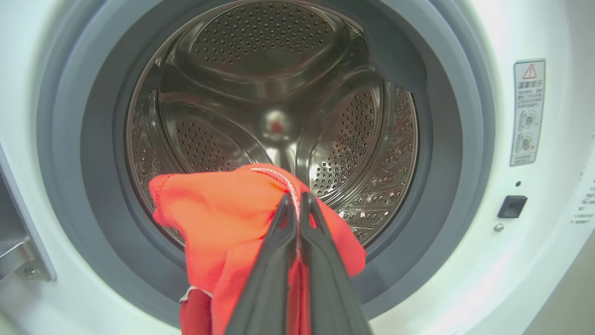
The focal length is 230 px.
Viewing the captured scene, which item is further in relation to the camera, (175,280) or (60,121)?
(175,280)

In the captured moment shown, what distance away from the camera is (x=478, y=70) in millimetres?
130

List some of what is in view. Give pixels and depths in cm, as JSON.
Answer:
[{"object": "small black latch socket", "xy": [511, 207], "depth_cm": 16.6}, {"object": "warning sticker", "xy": [527, 111], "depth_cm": 14.0}]

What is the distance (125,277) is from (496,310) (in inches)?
12.56

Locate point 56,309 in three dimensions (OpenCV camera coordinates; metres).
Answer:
(-0.200, 0.122, 0.173)

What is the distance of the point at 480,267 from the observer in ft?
0.613

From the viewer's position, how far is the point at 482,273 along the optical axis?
0.620ft

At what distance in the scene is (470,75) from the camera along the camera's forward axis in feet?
0.443

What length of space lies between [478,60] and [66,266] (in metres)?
0.308

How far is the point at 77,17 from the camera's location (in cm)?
10.4

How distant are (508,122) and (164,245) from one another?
0.295 metres

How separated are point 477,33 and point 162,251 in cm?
29.0

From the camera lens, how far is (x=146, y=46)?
0.146 meters

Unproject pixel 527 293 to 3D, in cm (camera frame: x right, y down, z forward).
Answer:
(20.1, 11.5, 18.6)

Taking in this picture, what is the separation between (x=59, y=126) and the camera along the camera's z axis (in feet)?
0.412

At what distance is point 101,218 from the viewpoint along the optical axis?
161 millimetres

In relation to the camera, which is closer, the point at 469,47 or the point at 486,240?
the point at 469,47
